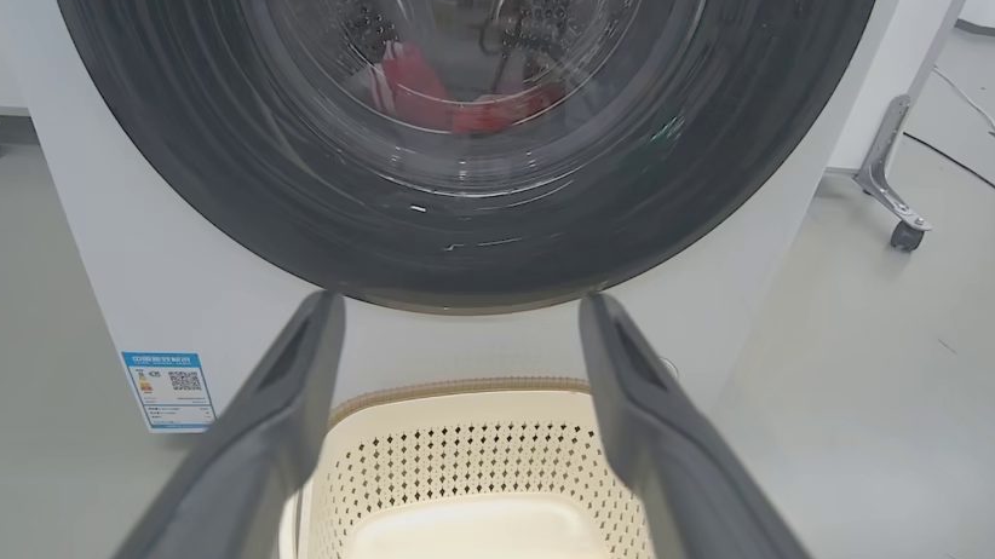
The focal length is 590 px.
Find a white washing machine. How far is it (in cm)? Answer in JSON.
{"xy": [432, 27], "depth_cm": 44.1}
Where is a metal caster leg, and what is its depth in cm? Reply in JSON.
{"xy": [912, 230], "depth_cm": 98.7}
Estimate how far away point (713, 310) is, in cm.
51.5
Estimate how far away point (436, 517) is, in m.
0.523
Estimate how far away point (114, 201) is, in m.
0.409
